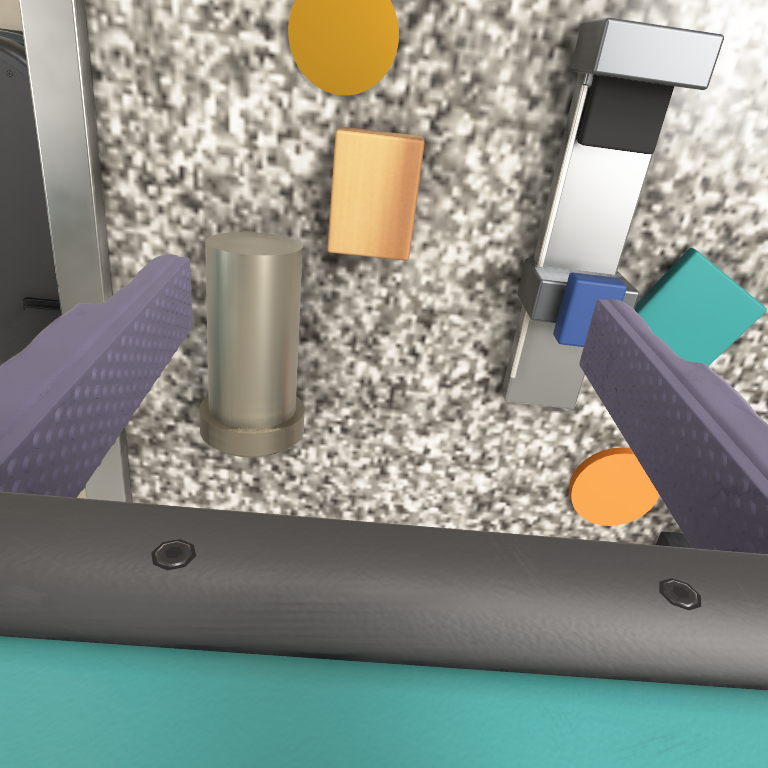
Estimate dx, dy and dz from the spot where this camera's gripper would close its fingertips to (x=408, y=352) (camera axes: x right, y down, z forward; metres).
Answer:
(0.014, 0.001, 0.230)

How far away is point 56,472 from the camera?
4.66 inches

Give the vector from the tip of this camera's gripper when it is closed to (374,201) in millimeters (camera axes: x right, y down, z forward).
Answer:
(-8, -83, 163)

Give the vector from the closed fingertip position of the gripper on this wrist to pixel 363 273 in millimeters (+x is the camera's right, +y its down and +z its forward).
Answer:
(-16, -48, 204)

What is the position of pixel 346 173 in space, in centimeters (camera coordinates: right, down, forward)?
(-2.1, -12.0, 36.3)

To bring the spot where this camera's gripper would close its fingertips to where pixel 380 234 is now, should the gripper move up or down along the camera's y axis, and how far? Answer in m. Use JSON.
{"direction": "up", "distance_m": 0.066}

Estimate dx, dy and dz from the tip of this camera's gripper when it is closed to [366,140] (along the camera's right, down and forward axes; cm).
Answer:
(-1.3, -11.2, 14.7)

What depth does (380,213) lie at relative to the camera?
1.224 ft

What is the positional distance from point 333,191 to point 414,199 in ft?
0.154

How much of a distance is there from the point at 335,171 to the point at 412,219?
52 mm

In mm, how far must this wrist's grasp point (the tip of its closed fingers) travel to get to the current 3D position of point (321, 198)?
207

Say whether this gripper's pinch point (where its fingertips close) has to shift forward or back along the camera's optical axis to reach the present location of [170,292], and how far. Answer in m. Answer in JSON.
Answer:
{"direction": "back", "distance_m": 0.029}

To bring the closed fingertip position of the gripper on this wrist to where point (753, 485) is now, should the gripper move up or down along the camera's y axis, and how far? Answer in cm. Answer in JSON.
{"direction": "down", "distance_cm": 4.2}

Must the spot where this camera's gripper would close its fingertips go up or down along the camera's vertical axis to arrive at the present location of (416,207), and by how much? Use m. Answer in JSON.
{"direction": "up", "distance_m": 0.085}

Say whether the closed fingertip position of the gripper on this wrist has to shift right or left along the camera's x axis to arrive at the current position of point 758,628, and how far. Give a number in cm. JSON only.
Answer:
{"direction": "right", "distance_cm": 3.9}

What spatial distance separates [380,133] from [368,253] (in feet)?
0.223

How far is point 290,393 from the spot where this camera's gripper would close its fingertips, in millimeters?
207

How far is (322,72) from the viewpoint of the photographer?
0.354 m

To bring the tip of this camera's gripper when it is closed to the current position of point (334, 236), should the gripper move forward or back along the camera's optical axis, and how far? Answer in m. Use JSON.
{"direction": "forward", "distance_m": 0.173}

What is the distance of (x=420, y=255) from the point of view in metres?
0.405
